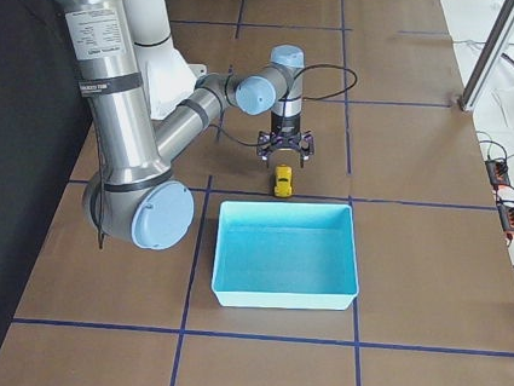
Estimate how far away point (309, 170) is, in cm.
129.7
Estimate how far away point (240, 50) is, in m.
1.62
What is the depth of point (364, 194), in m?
1.25
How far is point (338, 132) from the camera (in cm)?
138.9
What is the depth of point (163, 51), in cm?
130.7
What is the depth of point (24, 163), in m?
1.21
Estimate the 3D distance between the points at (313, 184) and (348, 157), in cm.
15.0
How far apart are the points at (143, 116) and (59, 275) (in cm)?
61.1
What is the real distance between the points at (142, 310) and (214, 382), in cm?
24.5
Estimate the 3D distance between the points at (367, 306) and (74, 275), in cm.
72.0
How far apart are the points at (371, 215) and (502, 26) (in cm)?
61.8
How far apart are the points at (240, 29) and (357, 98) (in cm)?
55.5
